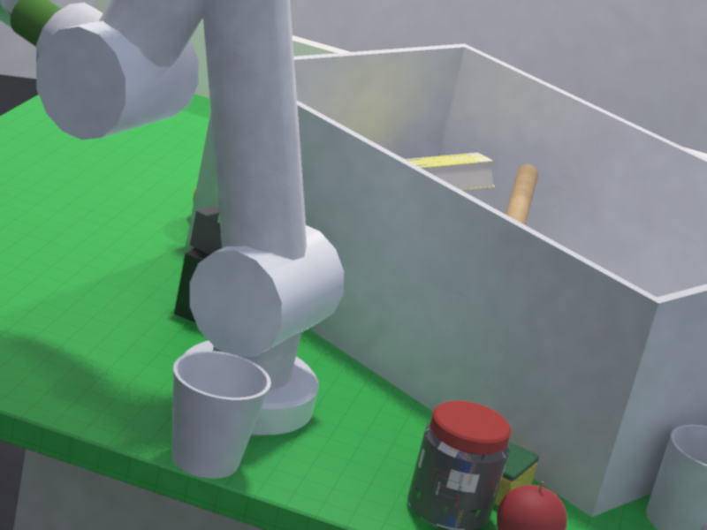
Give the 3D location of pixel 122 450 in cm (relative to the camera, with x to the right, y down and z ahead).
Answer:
(-20.2, 16.2, 147.3)

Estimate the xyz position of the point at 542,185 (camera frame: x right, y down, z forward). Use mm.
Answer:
(227, -95, 2028)

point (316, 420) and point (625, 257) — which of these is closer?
point (316, 420)

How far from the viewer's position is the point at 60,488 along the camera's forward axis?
105.59 inches

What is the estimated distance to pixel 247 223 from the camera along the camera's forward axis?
4.920 ft

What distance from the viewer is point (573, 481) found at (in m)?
1.549

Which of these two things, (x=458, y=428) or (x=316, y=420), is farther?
(x=316, y=420)

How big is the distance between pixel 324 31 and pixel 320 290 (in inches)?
141.98

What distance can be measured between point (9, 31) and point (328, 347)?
10.958 feet

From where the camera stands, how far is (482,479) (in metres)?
1.442

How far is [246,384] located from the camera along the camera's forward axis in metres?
1.490

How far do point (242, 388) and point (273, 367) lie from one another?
0.204 ft

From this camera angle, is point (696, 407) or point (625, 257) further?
point (625, 257)

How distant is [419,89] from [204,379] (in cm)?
68.0

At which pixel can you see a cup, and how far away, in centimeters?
(212, 419), 142.7 centimeters

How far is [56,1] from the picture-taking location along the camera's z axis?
484.3 cm

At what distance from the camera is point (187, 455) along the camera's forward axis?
4.770ft

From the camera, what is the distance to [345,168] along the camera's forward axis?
1702 millimetres
